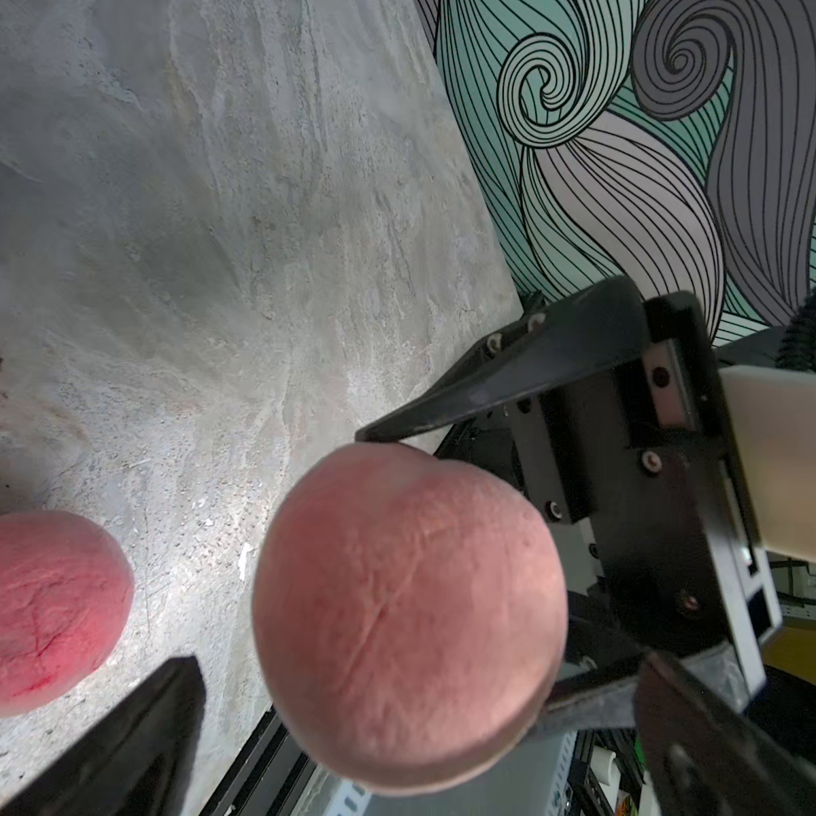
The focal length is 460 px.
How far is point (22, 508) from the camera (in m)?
0.22
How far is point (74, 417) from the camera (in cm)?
24.0
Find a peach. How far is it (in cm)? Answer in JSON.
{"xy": [412, 607], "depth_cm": 8.9}
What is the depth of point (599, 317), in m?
0.13
